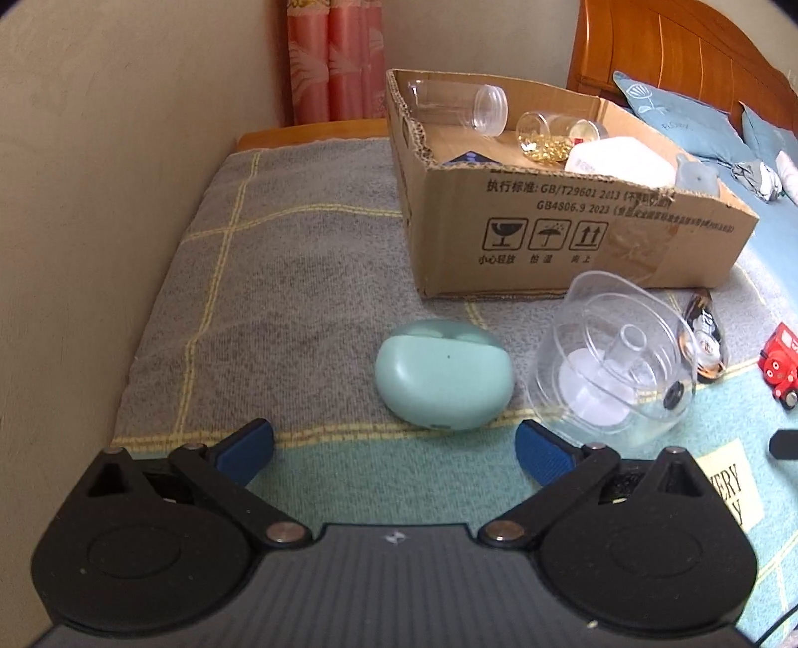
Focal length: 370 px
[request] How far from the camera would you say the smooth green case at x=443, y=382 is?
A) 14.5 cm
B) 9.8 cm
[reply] A)
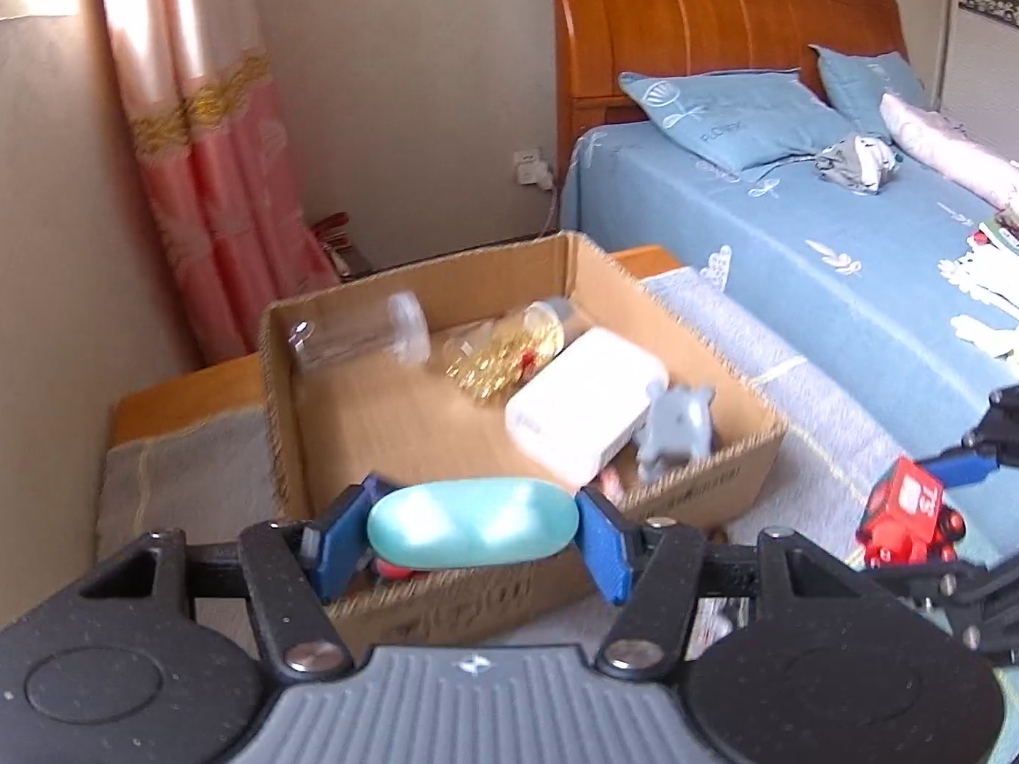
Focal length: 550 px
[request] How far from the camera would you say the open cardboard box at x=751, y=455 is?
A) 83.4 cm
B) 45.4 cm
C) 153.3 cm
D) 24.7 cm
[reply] D)
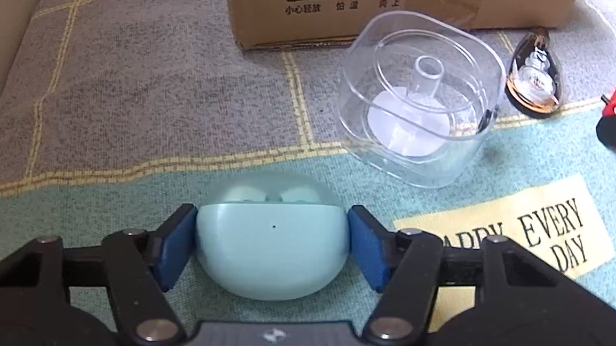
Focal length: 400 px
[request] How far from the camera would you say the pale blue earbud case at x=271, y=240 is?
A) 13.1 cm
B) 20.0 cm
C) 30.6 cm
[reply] A)
